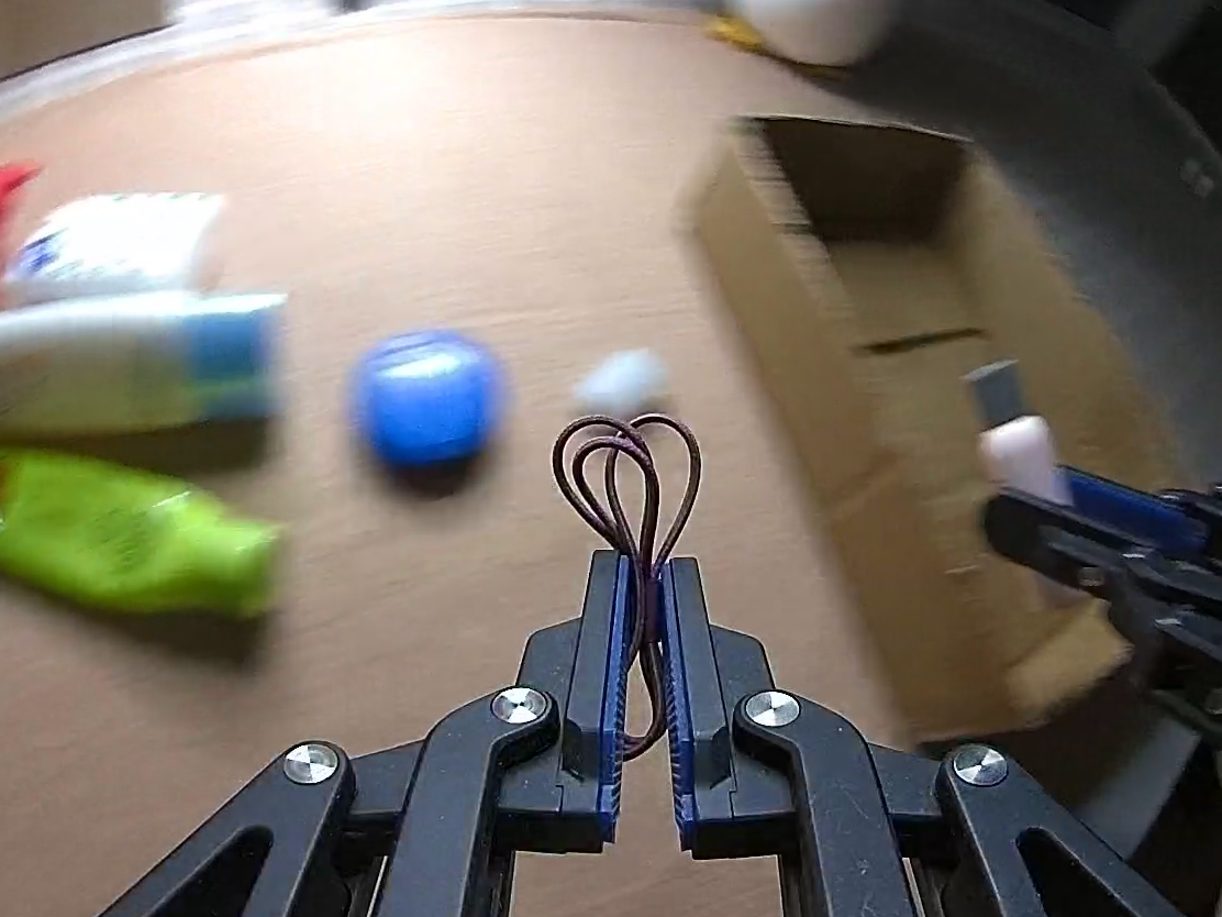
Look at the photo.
**Question:** If you stood opposite the camera facing the lens, which side is the cardboard box located at x=874, y=262 on, right or left?
**Answer:** Left

**Question:** Would nudging the camera leftward bring the cardboard box located at x=874, y=262 closer to the middle of the view?
**Answer:** No

